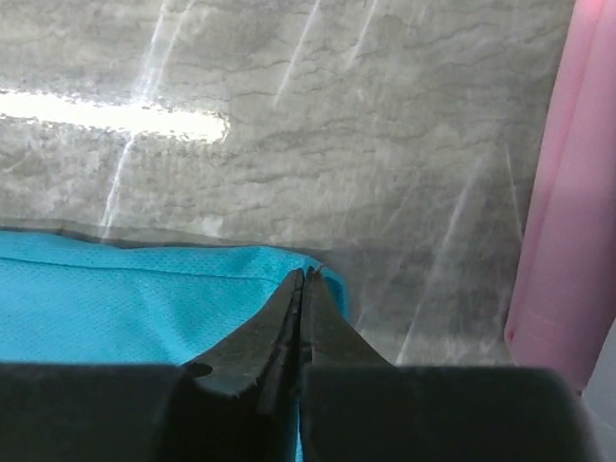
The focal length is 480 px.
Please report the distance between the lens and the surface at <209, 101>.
15.6 centimetres
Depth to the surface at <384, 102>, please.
15.2 centimetres
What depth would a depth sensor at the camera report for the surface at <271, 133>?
15.7 centimetres
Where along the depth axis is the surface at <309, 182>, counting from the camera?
16.0 centimetres
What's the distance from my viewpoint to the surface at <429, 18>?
14.6 centimetres
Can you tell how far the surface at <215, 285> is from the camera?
16.5 centimetres
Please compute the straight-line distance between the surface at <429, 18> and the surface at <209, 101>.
7.5 centimetres
